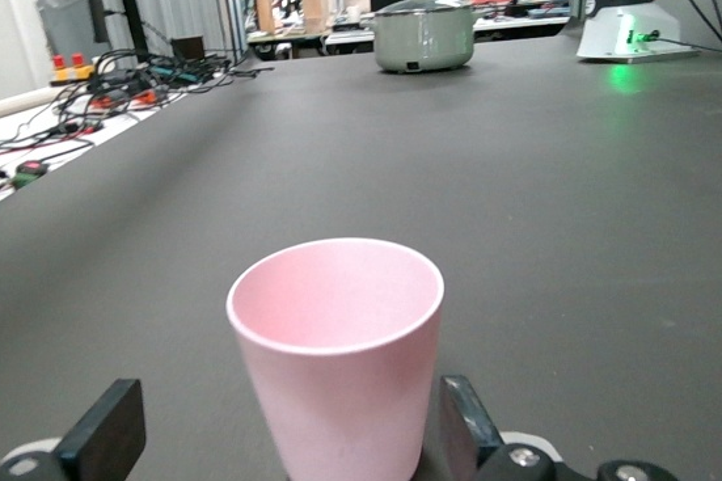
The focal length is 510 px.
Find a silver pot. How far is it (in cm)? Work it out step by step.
Position in the image: (423, 32)
Edges: (372, 28), (472, 28)
Size in pixels = 472 - 372 = 100 px
Physical size ~ 23.4 cm
Distance = focal length * physical size / size in pixels = 510 * 23.4 / 100 = 119.3 cm
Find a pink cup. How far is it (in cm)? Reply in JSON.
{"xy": [337, 317], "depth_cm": 21.5}
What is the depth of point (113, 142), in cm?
82.9
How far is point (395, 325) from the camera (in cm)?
20.8
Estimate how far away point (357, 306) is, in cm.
21.4
